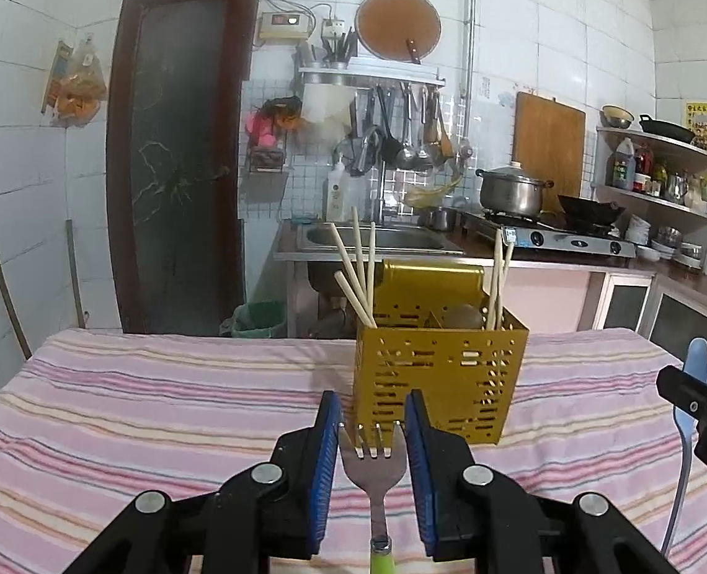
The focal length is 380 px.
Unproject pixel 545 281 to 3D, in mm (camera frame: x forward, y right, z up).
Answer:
(1258, 688, 28)

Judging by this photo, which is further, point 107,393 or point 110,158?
point 110,158

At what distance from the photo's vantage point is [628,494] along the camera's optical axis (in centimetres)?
25.6

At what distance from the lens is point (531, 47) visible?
1.458 metres

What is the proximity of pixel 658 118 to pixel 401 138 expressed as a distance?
67.77 inches

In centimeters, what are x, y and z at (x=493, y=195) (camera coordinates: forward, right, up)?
(132.2, 51.1, 34.3)

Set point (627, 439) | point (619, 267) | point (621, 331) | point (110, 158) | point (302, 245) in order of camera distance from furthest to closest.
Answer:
point (110, 158) → point (619, 267) → point (302, 245) → point (621, 331) → point (627, 439)

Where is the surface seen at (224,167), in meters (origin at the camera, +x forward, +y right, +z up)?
(1.503, -0.547, 0.510)

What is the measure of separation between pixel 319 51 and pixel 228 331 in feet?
3.886

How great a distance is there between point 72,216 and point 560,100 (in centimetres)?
243.1

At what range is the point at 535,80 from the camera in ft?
4.975

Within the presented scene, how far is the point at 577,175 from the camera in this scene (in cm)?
166.8

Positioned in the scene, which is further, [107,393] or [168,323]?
[168,323]

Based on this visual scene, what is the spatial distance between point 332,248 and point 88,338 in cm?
74.6

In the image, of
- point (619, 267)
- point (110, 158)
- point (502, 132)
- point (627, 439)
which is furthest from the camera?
point (502, 132)

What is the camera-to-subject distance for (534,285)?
125.4cm

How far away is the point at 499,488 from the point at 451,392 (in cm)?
27.6

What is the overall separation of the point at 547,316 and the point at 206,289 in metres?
1.452

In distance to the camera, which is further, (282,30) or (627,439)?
(282,30)

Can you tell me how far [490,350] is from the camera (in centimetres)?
32.2

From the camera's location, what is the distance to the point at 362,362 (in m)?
0.320

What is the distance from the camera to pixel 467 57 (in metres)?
1.446

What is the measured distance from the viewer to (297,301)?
1.271 m
